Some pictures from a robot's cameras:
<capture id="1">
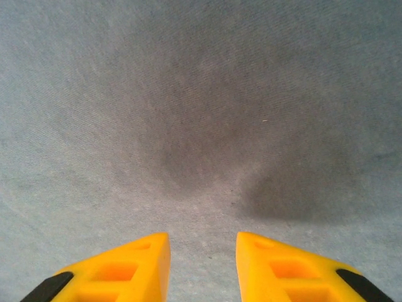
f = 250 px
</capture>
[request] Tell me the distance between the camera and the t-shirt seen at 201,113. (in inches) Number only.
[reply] 3.3
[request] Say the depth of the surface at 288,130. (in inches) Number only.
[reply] 3.1
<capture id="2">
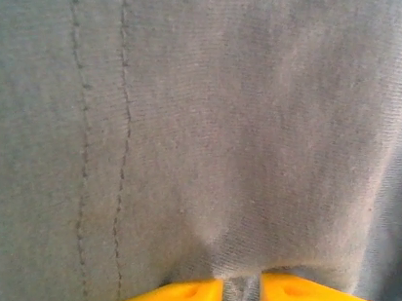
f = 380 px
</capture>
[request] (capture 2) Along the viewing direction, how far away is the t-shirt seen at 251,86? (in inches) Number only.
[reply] 2.7
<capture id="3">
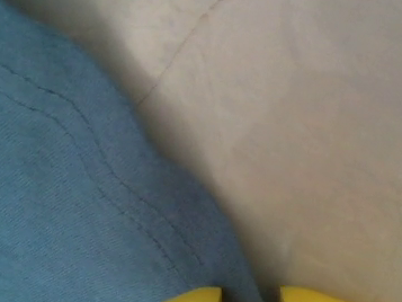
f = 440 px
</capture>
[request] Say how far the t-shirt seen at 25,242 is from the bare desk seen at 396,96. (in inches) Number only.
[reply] 3.3
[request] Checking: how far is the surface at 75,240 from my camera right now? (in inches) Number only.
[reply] 3.9
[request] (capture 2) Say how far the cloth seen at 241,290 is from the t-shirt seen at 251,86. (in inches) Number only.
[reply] 1.8
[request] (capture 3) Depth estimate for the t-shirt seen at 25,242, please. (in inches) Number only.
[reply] 4.1
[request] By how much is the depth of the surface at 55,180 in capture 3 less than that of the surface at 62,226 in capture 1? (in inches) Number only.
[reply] 2.1
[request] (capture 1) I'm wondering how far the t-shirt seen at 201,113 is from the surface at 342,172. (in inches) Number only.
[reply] 2.0
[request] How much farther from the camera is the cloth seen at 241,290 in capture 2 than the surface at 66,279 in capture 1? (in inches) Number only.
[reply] 0.9
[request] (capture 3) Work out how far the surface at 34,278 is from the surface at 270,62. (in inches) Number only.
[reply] 3.0
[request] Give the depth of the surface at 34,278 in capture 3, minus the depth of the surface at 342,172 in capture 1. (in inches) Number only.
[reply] 1.1
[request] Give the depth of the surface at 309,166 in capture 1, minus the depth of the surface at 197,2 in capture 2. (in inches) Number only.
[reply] 0.9
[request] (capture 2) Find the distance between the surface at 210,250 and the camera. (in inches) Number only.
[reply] 3.1
